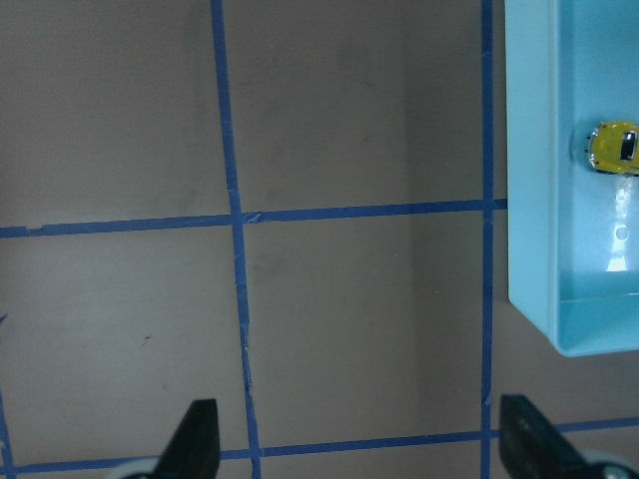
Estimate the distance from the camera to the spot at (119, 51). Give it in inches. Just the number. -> 15.8
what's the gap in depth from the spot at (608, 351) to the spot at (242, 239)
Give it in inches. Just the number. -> 3.0
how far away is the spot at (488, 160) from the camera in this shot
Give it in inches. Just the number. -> 17.0
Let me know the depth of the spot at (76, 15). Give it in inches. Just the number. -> 15.5
